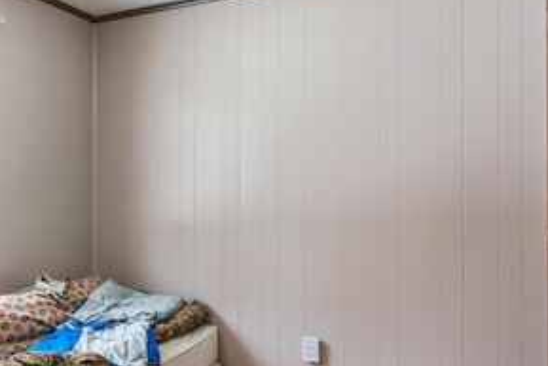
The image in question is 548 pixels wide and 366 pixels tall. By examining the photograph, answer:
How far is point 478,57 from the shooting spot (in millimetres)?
2904

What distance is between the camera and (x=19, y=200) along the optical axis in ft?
10.2

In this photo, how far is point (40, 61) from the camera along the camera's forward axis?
3.30m

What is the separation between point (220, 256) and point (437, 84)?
159 centimetres

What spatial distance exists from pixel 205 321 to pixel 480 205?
172 centimetres

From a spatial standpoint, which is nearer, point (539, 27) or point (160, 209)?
point (539, 27)

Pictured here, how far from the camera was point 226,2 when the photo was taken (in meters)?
3.42

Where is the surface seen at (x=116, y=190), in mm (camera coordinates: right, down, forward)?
(-1122, 56, 3699)

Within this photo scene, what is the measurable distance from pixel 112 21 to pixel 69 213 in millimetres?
1382

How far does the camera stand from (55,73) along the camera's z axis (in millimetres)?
3413

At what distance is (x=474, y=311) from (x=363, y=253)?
0.62 meters

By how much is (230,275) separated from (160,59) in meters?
1.51

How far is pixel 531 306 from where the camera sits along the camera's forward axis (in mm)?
2789

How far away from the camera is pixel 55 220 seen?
11.1 feet

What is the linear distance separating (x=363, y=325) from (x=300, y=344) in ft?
1.30

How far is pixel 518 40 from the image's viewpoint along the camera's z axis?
284cm

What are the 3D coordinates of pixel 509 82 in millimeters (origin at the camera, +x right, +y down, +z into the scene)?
(1137, -490, 2853)

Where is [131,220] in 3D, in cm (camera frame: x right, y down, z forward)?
(-100, 27, 365)

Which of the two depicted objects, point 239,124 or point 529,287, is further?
point 239,124

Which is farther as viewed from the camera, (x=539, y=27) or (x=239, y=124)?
(x=239, y=124)

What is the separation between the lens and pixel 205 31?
347cm
